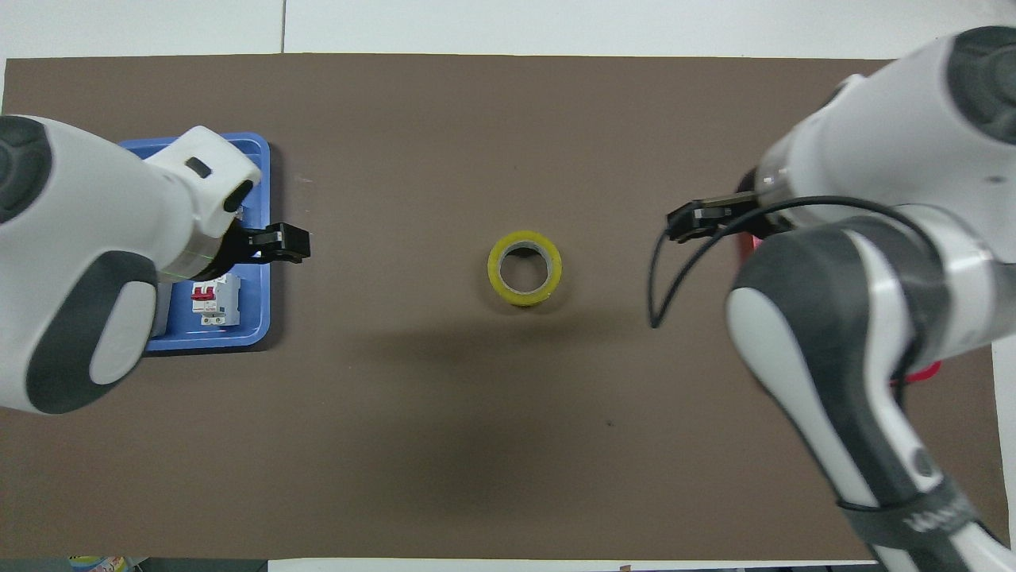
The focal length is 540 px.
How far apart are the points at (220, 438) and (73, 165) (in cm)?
60.2
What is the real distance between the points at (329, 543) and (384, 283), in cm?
39.9
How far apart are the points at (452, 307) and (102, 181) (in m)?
0.54
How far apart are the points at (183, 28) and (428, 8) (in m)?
0.41
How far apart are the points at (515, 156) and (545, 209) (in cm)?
10.0
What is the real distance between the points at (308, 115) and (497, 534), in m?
0.72
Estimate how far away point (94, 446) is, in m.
0.83
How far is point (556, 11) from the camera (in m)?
0.91
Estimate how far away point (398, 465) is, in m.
0.82
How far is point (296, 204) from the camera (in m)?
0.87
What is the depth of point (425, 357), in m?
0.85
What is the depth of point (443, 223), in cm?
87.2
